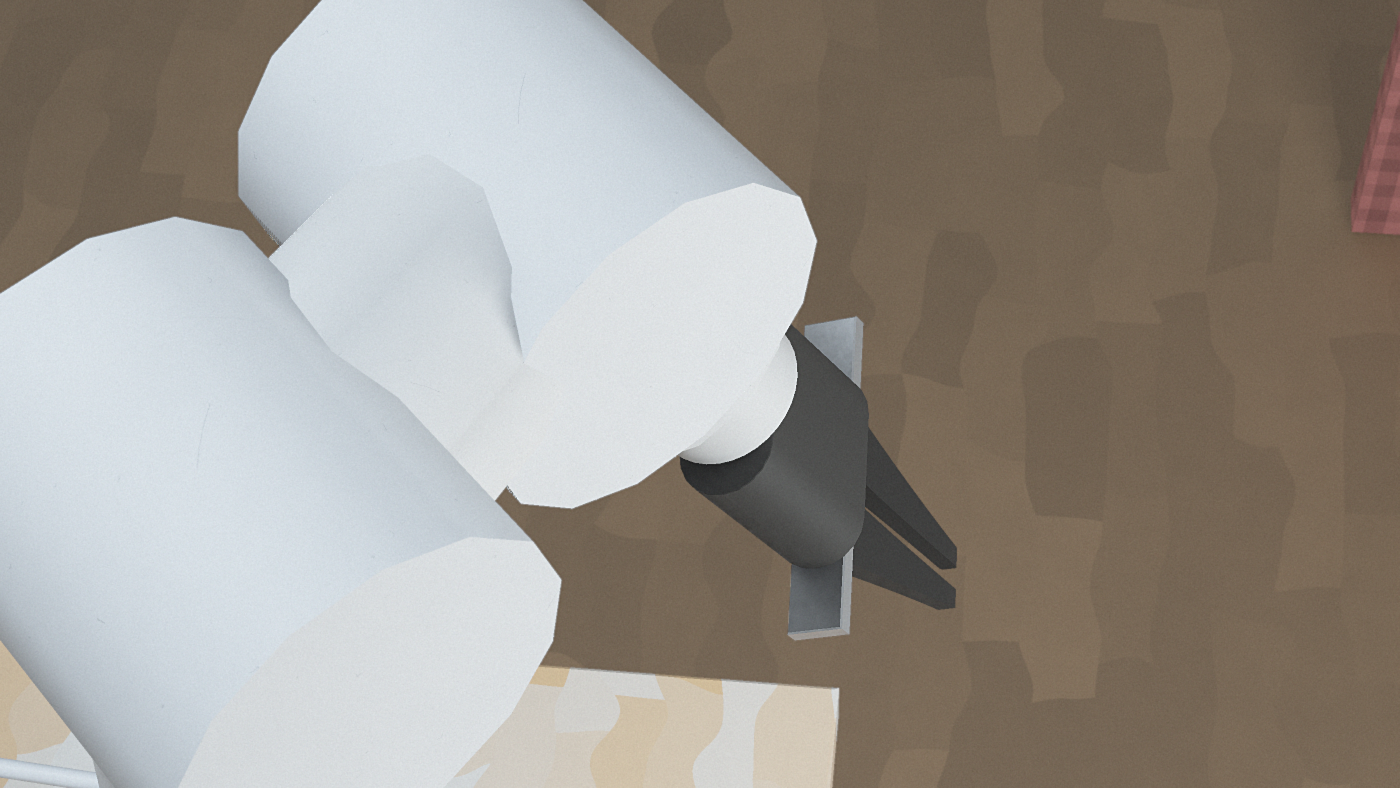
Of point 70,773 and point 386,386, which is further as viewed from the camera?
point 70,773

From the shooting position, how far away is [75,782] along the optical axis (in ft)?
3.572

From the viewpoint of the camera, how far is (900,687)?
2.080m

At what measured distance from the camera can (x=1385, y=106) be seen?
2165mm

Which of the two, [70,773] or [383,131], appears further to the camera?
[70,773]

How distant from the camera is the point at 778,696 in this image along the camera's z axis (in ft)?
3.970

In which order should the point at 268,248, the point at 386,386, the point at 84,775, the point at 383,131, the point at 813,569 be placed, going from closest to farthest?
the point at 386,386 < the point at 383,131 < the point at 813,569 < the point at 84,775 < the point at 268,248

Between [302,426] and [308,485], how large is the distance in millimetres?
17

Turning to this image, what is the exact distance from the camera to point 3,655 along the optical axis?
123.8cm

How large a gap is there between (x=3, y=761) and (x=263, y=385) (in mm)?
594

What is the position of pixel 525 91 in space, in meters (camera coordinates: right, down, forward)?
(-0.041, -0.071, 0.631)

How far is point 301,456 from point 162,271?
2.36 inches

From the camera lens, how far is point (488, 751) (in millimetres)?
1200

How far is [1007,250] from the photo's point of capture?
2311mm

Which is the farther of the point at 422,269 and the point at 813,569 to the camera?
the point at 813,569

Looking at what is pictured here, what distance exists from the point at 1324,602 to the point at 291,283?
163.0cm

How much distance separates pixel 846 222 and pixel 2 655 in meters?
1.216

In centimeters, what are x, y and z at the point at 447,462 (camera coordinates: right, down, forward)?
(-5.3, 1.4, 56.5)

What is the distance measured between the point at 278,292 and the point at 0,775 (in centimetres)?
57.0

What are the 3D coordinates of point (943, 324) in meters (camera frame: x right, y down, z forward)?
(0.206, -0.059, 2.270)

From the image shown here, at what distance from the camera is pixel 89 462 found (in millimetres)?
545

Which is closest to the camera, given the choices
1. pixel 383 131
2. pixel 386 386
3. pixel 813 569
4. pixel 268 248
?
pixel 386 386

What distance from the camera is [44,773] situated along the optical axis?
3.578 ft
